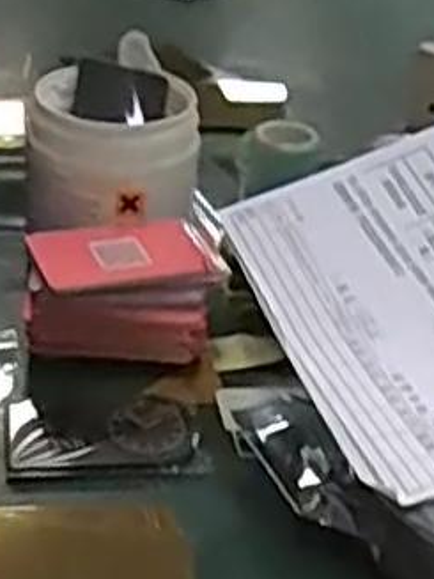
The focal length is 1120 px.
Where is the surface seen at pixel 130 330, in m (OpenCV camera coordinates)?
(-0.043, 0.020, 0.551)

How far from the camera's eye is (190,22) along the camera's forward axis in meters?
1.068

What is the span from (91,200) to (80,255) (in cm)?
3.7

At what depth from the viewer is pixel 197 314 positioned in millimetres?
551

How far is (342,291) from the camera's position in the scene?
53.3 cm

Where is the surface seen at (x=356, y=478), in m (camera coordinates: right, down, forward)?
(0.055, 0.075, 0.453)

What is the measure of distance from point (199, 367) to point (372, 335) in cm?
9.7

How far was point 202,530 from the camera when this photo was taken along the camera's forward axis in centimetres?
46.7

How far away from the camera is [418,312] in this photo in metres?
0.524

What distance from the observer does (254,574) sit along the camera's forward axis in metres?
0.449

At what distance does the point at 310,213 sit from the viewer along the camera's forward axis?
0.567 meters

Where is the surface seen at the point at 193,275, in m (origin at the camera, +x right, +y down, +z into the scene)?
(-0.011, -0.007, 0.544)

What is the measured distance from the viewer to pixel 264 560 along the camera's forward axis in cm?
45.5

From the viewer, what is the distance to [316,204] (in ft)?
1.877

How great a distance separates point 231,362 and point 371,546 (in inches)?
5.93
